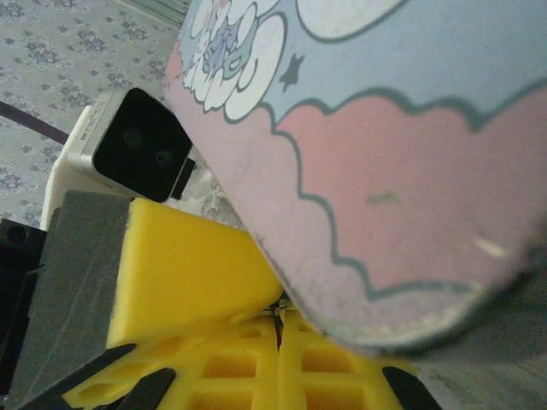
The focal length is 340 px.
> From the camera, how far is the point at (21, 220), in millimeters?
roughly 533 mm
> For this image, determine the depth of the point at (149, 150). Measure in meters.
roughly 0.131 m
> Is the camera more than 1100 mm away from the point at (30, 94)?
no
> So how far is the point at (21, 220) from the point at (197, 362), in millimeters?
roughly 610 mm
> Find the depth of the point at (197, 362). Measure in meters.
roughly 0.067 m
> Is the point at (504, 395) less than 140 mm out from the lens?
yes
